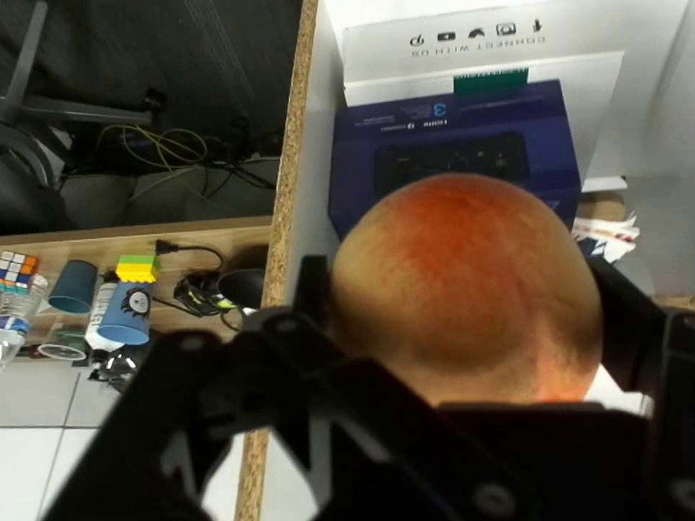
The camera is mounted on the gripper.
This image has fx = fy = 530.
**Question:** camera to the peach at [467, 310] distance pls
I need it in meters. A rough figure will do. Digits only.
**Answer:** 0.13

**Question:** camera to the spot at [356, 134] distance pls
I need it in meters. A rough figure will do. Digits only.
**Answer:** 0.30

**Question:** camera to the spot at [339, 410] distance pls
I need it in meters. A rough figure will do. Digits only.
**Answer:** 0.09

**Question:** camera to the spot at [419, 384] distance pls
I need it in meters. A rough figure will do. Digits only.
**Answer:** 0.13

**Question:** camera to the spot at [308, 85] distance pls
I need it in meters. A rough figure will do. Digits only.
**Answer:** 0.25

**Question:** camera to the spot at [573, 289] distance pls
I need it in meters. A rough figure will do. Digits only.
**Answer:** 0.13

